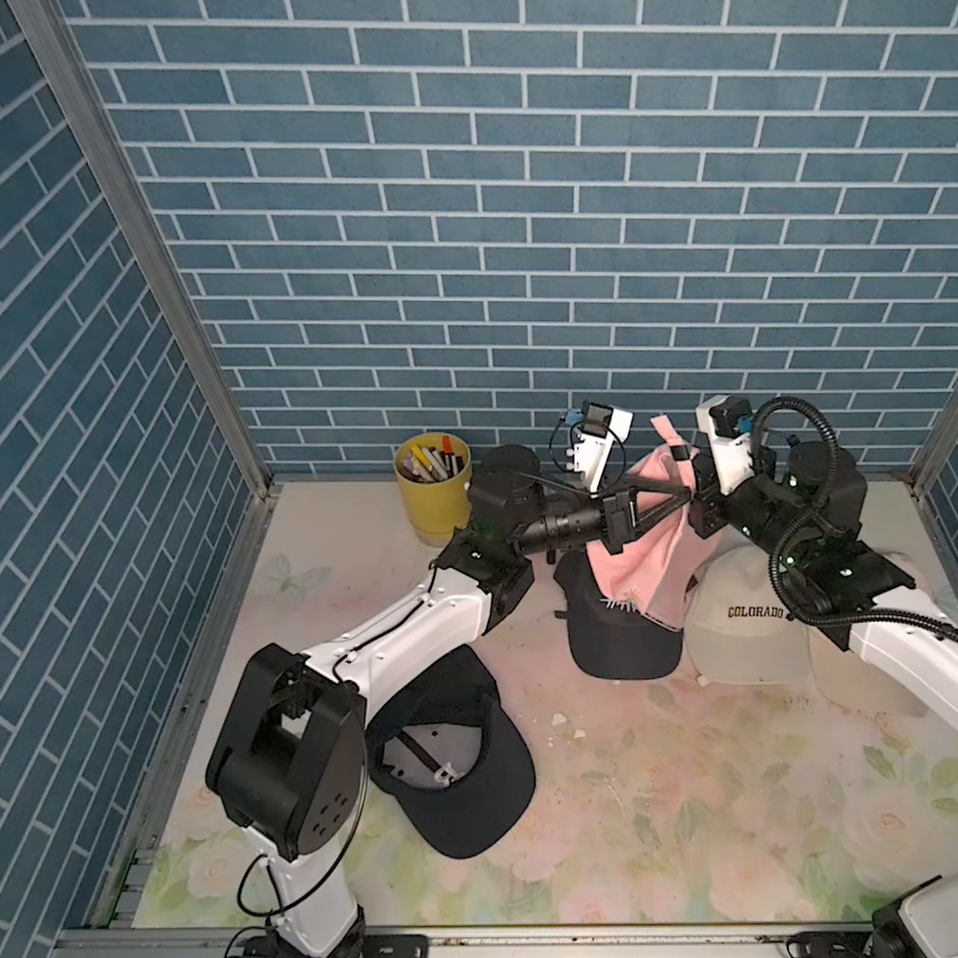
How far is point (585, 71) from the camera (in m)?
0.780
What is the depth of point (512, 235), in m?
0.930
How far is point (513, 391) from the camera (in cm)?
113.7
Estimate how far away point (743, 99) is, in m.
0.804
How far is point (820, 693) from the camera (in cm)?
97.9
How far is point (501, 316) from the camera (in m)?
1.023
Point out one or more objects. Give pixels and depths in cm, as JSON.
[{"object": "black baseball cap", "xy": [444, 741], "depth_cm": 91.6}, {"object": "yellow pen holder cup", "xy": [431, 490], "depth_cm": 104.8}]
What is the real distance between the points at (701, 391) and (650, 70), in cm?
46.9
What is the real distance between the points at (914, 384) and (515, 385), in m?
0.644
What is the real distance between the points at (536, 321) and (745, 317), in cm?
31.0
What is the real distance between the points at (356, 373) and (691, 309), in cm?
52.7
